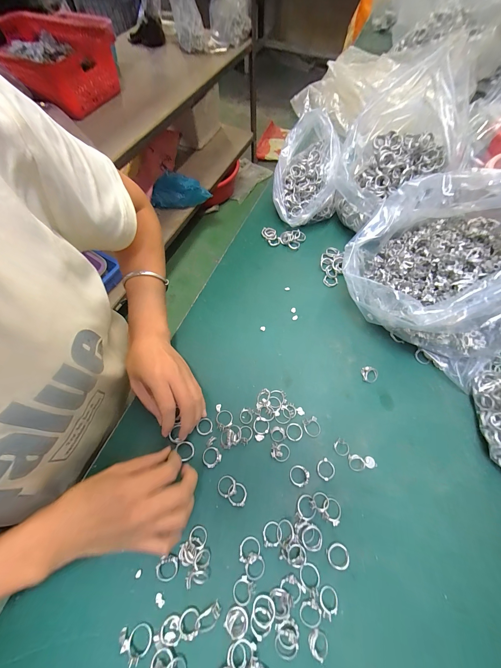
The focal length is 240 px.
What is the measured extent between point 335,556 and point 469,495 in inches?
6.73

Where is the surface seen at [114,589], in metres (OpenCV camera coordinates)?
(-0.136, 0.256, 0.240)

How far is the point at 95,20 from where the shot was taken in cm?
77.7

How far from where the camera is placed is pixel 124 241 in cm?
28.4

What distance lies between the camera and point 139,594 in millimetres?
238

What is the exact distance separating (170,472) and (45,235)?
9.17 inches

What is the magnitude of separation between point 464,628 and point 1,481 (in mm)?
429

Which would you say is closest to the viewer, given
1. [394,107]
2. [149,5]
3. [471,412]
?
[471,412]

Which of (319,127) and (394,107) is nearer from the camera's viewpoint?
(394,107)

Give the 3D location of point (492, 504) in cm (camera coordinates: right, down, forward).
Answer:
(27.5, 19.4, 27.2)

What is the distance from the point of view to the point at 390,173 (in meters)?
0.378

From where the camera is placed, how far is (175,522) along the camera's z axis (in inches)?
8.52

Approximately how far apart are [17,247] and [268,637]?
396mm

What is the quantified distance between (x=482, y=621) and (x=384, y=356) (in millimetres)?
273

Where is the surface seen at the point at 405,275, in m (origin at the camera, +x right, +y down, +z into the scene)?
(0.214, -0.081, 0.330)

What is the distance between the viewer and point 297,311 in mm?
375

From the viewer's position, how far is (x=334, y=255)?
41.1 cm

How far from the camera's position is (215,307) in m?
0.379

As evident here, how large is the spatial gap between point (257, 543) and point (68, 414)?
0.759 ft

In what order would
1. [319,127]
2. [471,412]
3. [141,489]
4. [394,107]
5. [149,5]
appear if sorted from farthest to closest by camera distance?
[149,5] → [319,127] → [394,107] → [471,412] → [141,489]

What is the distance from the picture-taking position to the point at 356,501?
274 mm

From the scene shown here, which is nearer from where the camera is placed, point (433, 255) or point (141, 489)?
point (141, 489)

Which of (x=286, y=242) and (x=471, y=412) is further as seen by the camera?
(x=286, y=242)
